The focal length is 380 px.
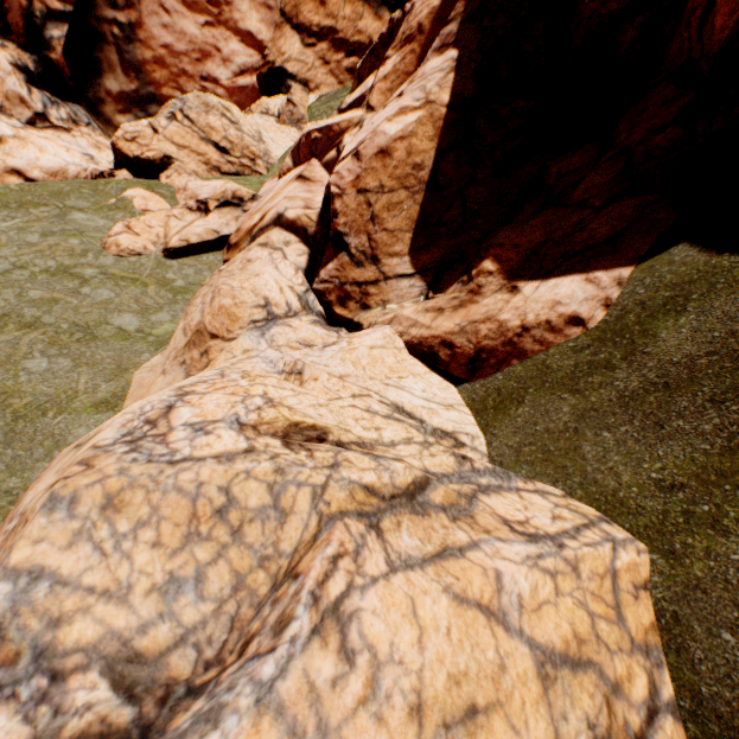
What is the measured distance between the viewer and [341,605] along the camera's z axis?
381cm

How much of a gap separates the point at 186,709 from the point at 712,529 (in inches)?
269

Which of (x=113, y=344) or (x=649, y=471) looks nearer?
(x=649, y=471)

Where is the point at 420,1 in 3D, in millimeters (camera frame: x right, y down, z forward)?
(2117, -15283, 15710)

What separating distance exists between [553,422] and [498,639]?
178 inches

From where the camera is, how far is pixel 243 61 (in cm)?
3185

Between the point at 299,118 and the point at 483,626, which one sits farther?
the point at 299,118

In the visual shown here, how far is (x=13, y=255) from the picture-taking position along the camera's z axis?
15811 mm

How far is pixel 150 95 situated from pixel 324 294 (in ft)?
99.5

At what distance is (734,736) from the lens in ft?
14.7

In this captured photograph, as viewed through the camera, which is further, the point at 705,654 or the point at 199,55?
the point at 199,55

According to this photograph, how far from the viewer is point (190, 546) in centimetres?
420

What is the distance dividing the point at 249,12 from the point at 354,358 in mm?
37176

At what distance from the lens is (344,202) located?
12.5 meters

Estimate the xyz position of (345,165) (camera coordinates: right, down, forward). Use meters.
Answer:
(-0.79, -6.76, 12.53)

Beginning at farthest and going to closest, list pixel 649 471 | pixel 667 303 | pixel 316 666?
1. pixel 667 303
2. pixel 649 471
3. pixel 316 666

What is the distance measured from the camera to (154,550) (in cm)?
412

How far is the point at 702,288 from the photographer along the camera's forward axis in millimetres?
6788

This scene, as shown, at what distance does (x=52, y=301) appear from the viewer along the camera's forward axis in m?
14.5

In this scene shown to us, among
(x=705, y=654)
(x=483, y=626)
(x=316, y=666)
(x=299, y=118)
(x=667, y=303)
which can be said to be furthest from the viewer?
(x=299, y=118)

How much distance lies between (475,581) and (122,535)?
399cm

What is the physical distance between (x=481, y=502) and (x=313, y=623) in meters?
3.24

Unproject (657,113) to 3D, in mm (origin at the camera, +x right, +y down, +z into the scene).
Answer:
(6768, -6018, 8918)
